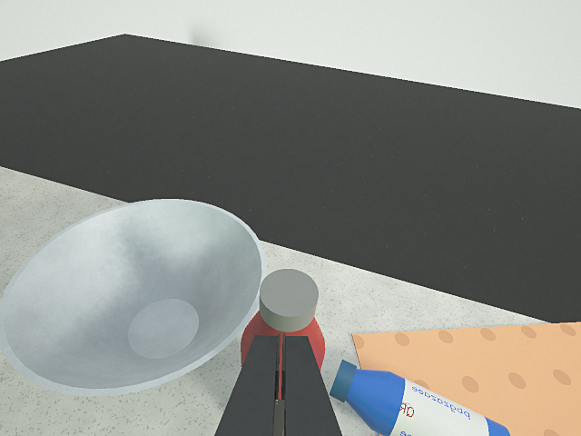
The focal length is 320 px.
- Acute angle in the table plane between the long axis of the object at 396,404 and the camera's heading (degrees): 68
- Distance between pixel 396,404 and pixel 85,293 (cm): 27.7
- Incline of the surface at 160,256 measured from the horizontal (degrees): 54
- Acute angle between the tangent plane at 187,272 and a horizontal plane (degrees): 54
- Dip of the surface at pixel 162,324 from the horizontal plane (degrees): 0
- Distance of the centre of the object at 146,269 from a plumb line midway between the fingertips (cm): 16.5
